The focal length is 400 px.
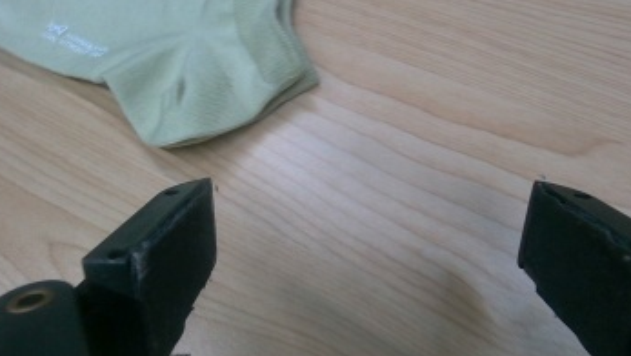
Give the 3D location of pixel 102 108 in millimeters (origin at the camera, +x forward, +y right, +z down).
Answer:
(169, -89, -29)

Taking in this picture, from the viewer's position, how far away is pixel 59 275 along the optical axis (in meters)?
0.134

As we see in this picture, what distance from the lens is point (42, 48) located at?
0.600 feet

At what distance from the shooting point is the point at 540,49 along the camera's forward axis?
0.525 feet

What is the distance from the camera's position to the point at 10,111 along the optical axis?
17.4 cm

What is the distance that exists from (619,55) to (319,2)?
12.9 cm

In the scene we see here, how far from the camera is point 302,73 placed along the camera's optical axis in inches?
6.00

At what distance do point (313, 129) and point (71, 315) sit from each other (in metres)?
0.107

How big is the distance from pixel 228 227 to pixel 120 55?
9.0 cm

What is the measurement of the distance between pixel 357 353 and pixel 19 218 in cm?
13.0

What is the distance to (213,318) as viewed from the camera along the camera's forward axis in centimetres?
12.2

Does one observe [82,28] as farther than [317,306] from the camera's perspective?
Yes

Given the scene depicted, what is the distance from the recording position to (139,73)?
0.517ft

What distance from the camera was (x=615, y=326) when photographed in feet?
0.215

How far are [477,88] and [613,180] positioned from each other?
0.058m

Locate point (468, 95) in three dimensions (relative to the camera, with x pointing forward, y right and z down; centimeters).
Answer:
(15.3, 6.0, -3.2)

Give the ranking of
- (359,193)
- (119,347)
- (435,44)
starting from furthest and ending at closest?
(435,44) > (359,193) > (119,347)

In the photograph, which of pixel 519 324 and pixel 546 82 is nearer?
pixel 519 324

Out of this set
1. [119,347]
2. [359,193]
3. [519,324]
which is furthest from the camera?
[359,193]

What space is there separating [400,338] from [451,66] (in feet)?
0.355

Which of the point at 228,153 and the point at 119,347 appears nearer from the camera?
the point at 119,347

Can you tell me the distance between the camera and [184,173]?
149 millimetres

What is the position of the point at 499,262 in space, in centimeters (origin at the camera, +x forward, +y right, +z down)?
(12.1, 5.8, 2.7)
